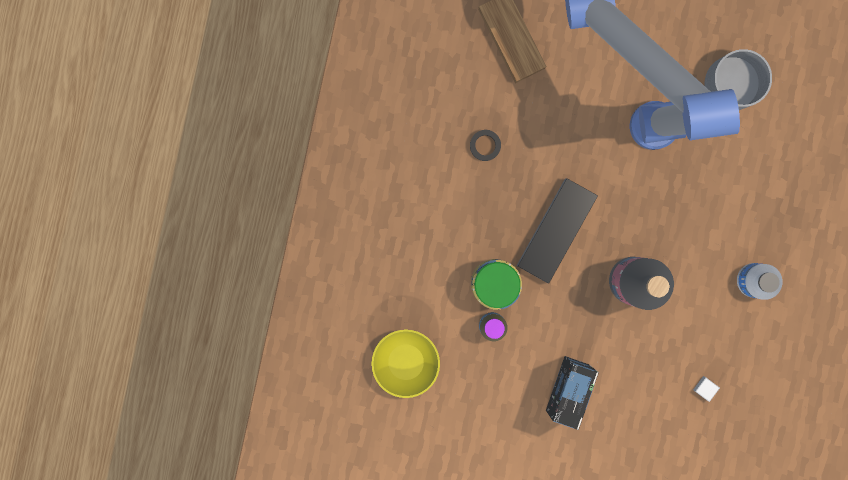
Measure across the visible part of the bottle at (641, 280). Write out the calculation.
Actual size ~ 7.2 cm
Edges: (633, 305), (649, 258)
Size in the image = sqrt((649 - 633)**2 + (305 - 258)**2) = 50 px
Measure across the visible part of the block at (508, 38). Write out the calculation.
Actual size ~ 5.4 cm
Edges: (496, 45), (527, 29)
Size in the image = sqrt((527 - 496)**2 + (45 - 29)**2) = 35 px
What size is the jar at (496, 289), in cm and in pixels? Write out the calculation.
Actual size ~ 7.6 cm
Edges: (496, 259), (496, 309)
Size in the image = 309 - 259 = 50 px
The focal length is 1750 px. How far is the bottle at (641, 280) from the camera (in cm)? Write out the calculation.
Depth = focal length * actual size / size in the image = 1750 * 7.2 / 50 = 252.0 cm
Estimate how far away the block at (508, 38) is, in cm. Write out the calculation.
Depth = focal length * actual size / size in the image = 1750 * 5.4 / 35 = 270.0 cm
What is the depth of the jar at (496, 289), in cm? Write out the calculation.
Depth = focal length * actual size / size in the image = 1750 * 7.6 / 50 = 266.0 cm
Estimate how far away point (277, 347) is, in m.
2.76
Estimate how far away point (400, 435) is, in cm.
276.3
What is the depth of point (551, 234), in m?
2.72
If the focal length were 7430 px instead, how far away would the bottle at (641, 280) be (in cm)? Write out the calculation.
Depth = focal length * actual size / size in the image = 7430 * 7.2 / 50 = 1069.9 cm
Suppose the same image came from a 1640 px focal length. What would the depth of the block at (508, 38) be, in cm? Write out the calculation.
Depth = focal length * actual size / size in the image = 1640 * 5.4 / 35 = 253.0 cm
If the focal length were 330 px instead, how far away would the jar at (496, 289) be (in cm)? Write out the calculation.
Depth = focal length * actual size / size in the image = 330 * 7.6 / 50 = 50.2 cm
